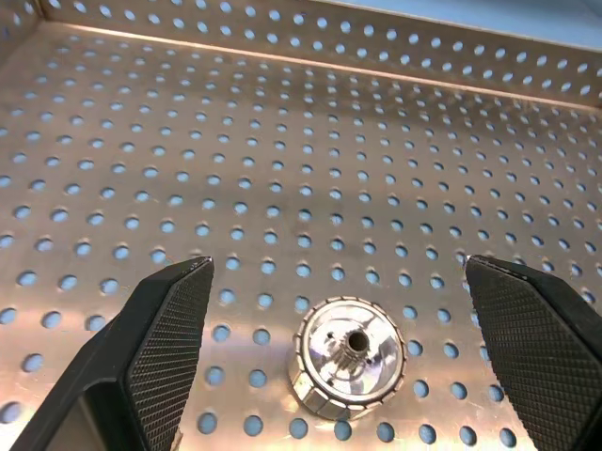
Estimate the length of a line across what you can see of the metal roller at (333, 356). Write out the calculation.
Physical span: about 4.3 cm
Endpoints: (295, 350), (402, 369)
Span in the image = sqrt((402 - 295)^2 + (369 - 350)^2) = 109 px
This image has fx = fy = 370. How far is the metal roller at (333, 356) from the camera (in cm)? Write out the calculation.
Distance = focal length * physical span / span in the image = 370 * 4.3 / 109 = 14.6 cm
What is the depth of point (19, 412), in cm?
15.2
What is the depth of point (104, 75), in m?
0.27
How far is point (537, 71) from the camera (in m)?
0.32
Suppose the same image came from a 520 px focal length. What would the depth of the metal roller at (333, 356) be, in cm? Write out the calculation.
Distance = focal length * physical span / span in the image = 520 * 4.3 / 109 = 20.5 cm
